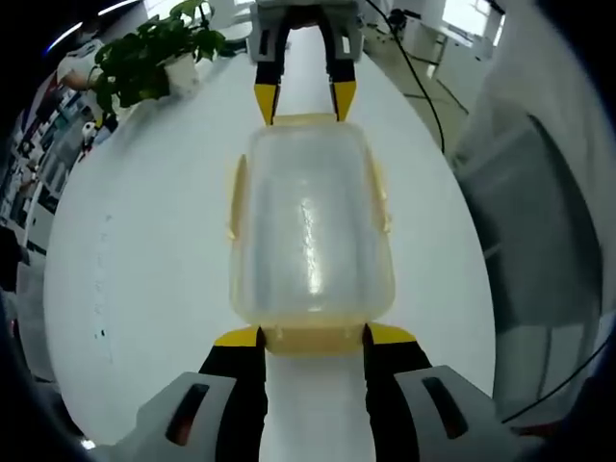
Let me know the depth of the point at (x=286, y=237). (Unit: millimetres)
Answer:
It's roughly 181 millimetres from the lens.
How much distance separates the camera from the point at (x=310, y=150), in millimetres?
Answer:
About 212 millimetres from the camera.
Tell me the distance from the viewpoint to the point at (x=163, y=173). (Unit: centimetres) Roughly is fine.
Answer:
Roughly 26 centimetres from the viewpoint.
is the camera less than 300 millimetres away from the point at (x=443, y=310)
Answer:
yep
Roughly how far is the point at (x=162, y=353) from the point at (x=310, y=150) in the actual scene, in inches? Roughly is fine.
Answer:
I'd say 12 inches.
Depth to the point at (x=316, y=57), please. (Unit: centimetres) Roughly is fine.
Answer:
41 centimetres or so.
